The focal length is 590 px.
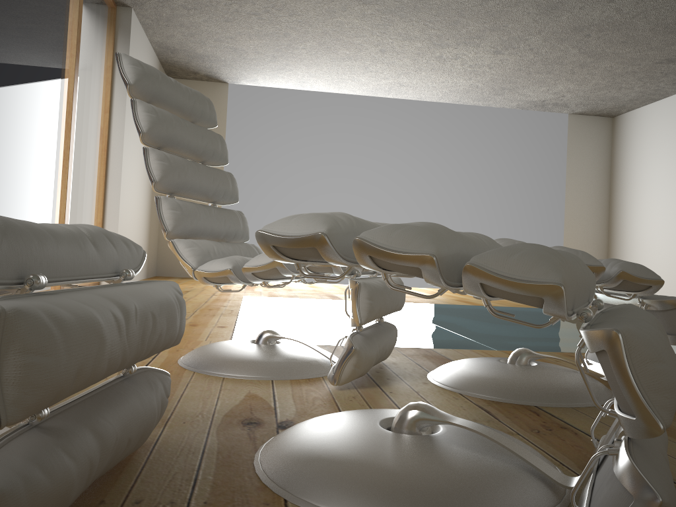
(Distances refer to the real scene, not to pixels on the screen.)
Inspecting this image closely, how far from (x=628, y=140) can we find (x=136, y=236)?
20.5 feet

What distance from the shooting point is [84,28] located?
4.31 meters

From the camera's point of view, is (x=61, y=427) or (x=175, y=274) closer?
(x=61, y=427)

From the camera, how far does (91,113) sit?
462 centimetres

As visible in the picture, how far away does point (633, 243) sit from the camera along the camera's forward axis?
24.5 ft

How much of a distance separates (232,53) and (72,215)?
275 centimetres

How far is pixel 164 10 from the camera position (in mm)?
5180

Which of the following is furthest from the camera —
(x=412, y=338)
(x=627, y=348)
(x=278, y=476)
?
(x=412, y=338)

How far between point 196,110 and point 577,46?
4553 mm

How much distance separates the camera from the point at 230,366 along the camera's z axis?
5.62 ft

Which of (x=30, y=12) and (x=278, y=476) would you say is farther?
(x=30, y=12)

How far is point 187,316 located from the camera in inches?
123

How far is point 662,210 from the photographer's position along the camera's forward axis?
696 cm

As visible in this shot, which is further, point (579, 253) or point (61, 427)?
point (579, 253)

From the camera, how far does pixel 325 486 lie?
0.86 meters

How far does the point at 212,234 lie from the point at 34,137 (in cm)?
212

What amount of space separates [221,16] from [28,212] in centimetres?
267

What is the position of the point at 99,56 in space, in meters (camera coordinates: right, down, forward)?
(-1.94, -1.46, 4.75)

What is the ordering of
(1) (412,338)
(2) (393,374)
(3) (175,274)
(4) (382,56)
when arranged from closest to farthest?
(2) (393,374) < (1) (412,338) < (4) (382,56) < (3) (175,274)

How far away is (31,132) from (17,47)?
494 millimetres

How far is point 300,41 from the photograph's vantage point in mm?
5770

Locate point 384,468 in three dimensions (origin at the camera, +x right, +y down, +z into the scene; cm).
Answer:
(7, 35, 88)

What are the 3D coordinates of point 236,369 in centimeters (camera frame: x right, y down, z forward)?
(-30, 39, 170)
